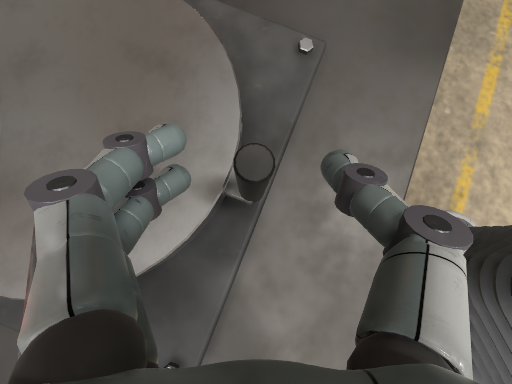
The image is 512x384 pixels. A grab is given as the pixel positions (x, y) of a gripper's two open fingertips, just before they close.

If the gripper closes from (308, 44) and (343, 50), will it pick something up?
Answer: No

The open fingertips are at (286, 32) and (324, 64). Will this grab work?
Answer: Yes

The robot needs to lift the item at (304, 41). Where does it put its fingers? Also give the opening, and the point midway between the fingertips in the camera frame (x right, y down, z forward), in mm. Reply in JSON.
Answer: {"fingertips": [[287, 42], [322, 53]], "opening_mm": 38, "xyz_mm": [50, -146, 244]}

